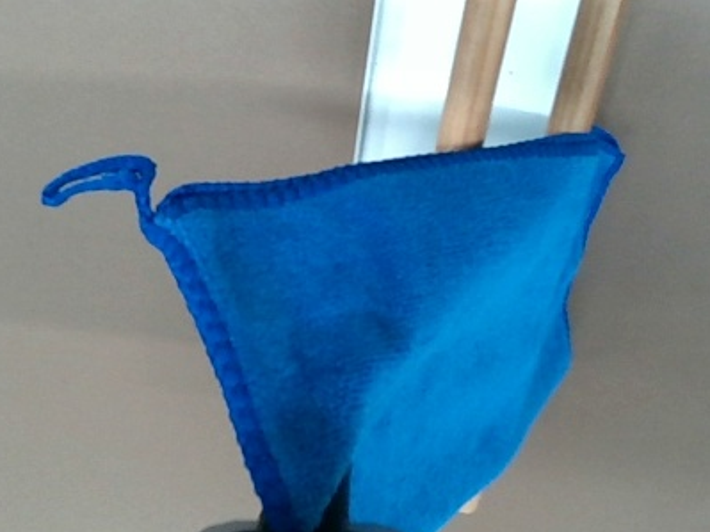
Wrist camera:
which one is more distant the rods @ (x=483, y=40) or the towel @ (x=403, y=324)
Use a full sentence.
Seen from the camera, of the rods @ (x=483, y=40) and the towel @ (x=403, y=324) the further one is the rods.
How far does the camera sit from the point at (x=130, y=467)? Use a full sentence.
Looking through the camera, the point at (x=130, y=467) is about 448 mm away.
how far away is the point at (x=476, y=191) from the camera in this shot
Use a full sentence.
Relative to the camera, the point at (x=476, y=191) sits at a depth of 186 mm.
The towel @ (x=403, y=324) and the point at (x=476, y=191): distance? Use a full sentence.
Between the towel @ (x=403, y=324) and the point at (x=476, y=191), the distance is 51 mm.
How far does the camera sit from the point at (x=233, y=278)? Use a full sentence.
From the viewpoint of this photo, the point at (x=233, y=278) is 132 mm away.
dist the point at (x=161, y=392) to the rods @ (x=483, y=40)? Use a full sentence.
The 3D distance between the point at (x=161, y=392) and the rods @ (x=483, y=40) comes to 307 mm.
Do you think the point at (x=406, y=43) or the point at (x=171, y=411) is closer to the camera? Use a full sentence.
Between the point at (x=406, y=43) and the point at (x=171, y=411), the one that comes first in depth is the point at (x=406, y=43).
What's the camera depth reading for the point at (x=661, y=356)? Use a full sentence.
The point at (x=661, y=356) has a depth from the camera of 397 mm.
